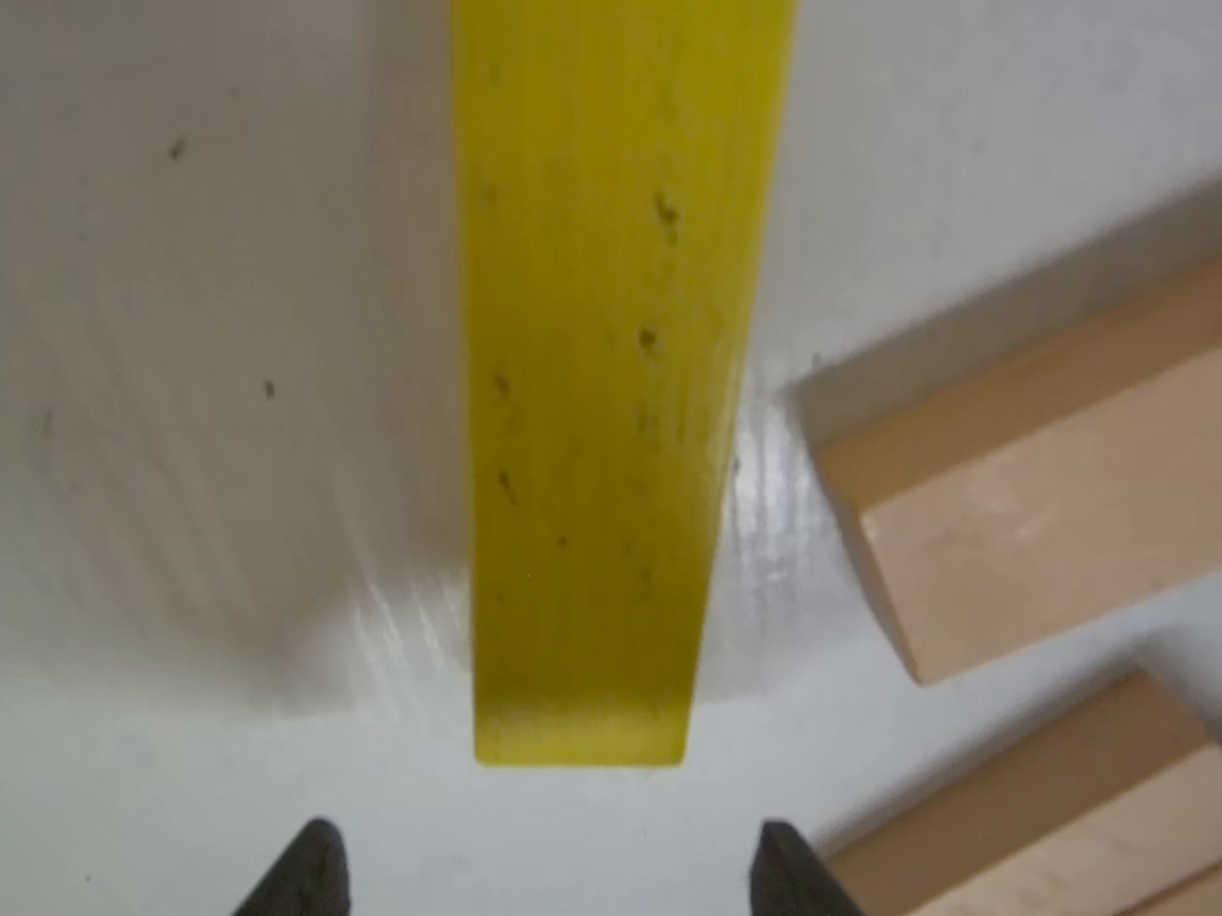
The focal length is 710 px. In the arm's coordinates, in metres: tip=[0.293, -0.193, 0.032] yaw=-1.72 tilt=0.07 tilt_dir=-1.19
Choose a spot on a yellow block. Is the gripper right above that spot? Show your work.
Yellow block: pixel (605, 343)
Spot straight below the gripper: (542, 744)
Offset right in the picture ≈ 0.006 m
Offset up in the picture ≈ 0.066 m
Picture right, in the arm's axes = (cos(yaw), sin(yaw)) = (cos(-1.72), sin(-1.72)) = (-0.149, -0.989)
Picture up, in the arm's axes = (-sin(yaw), cos(yaw)) = (0.989, -0.149)
Move = offset right × picture right + offset up × picture up = 0.006 × (-0.149, -0.989) + 0.066 × (0.989, -0.149) = (0.064, -0.016) m
Target = tip + move = (0.293, -0.193) + (0.064, -0.016) = (0.357, -0.209) m
Length of the move = √(0.064² + (-0.016)²) = 0.066 m
Lined up (within 0.02 m)? 0.066 ≥ 0.02, so no
